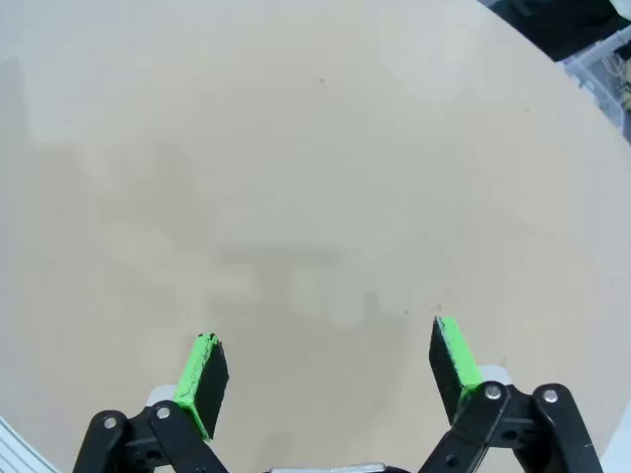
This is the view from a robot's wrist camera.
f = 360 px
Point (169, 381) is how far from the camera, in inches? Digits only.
8.9
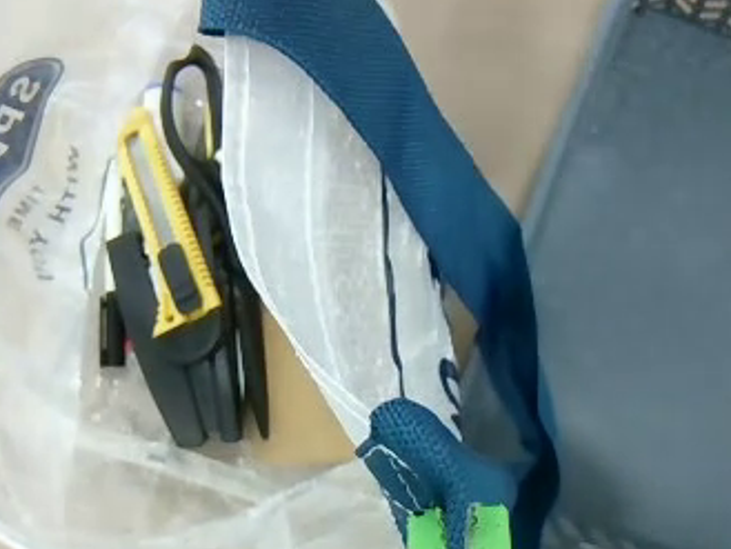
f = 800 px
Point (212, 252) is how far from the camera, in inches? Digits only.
15.2
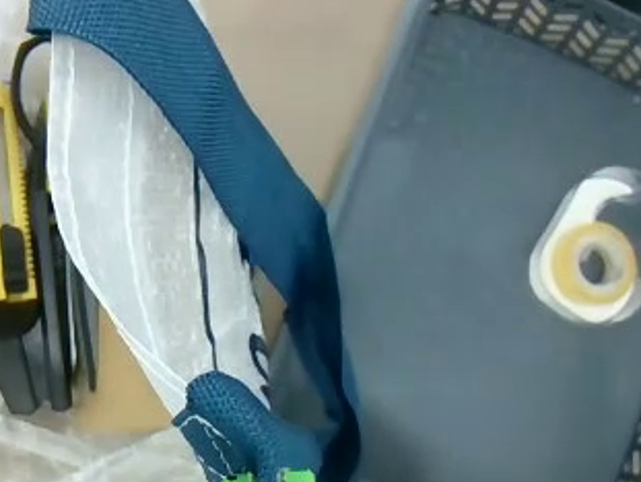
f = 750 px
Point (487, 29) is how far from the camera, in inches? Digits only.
17.8
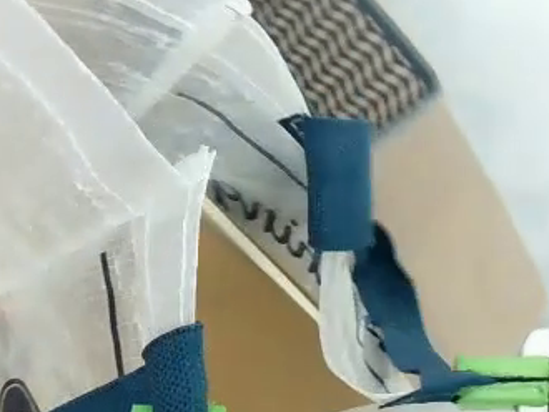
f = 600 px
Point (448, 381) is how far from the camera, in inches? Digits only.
8.2
